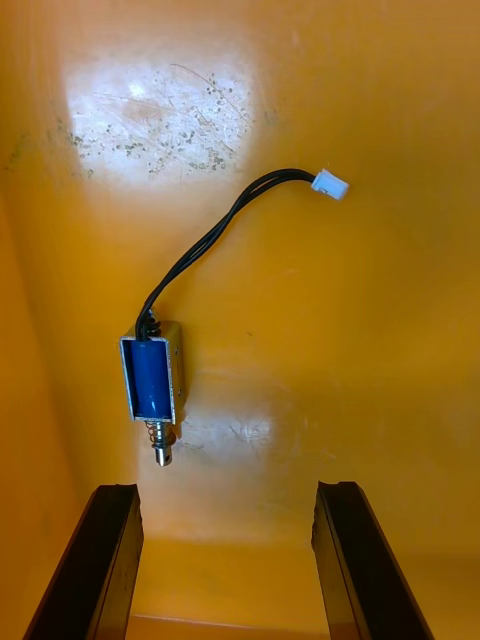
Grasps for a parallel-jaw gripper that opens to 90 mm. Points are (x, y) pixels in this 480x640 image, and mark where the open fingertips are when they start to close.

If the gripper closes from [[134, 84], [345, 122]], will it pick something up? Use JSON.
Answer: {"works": false, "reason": "misses"}

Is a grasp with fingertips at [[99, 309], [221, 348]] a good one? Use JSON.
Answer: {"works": true}

